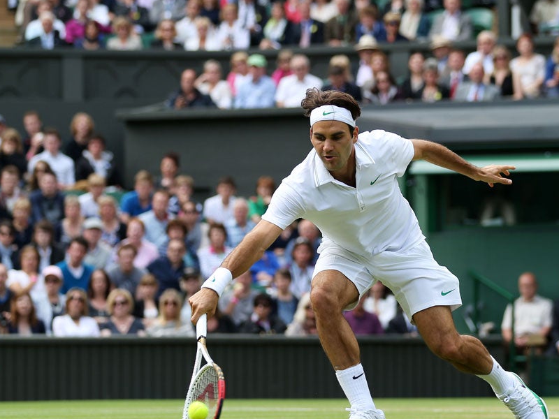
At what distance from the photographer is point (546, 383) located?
52.8 ft

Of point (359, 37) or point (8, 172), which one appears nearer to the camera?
point (8, 172)

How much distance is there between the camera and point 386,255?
748 centimetres

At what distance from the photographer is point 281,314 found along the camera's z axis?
54.2 ft

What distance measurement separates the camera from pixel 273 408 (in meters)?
12.7

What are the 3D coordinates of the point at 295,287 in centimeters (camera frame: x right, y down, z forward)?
(20, 97, 1678)

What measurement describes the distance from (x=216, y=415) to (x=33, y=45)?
16544mm

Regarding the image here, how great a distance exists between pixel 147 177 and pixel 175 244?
5.68 ft

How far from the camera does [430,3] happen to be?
71.9ft

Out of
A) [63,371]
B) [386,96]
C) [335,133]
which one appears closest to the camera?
[335,133]

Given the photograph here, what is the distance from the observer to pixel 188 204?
17.4 meters

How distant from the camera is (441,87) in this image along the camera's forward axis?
19.3 metres

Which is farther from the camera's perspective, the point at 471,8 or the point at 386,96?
the point at 471,8

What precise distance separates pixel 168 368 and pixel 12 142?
15.5 ft

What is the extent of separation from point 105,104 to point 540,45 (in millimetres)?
6938

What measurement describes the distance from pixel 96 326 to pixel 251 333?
1878 mm

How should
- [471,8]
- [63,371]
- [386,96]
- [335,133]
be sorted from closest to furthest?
[335,133] < [63,371] < [386,96] < [471,8]

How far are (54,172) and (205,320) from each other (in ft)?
41.6

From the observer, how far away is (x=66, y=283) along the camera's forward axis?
16178 millimetres

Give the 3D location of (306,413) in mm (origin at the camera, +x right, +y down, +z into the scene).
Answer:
(229, 1736, 11409)

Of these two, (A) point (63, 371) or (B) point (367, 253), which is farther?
(A) point (63, 371)

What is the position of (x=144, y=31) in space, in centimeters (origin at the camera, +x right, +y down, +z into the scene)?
(-227, -299, 2250)

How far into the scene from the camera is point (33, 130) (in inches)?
773
